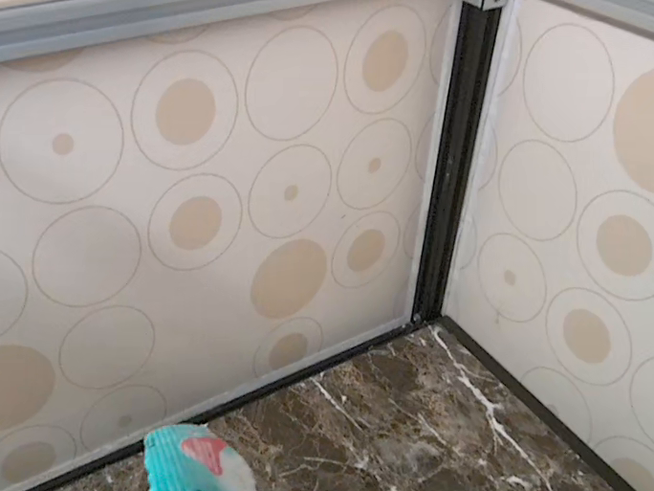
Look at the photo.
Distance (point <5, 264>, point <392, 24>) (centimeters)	43
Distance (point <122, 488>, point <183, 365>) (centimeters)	15
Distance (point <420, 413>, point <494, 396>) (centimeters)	10
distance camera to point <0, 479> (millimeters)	662
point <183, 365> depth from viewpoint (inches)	29
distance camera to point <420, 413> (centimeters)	74
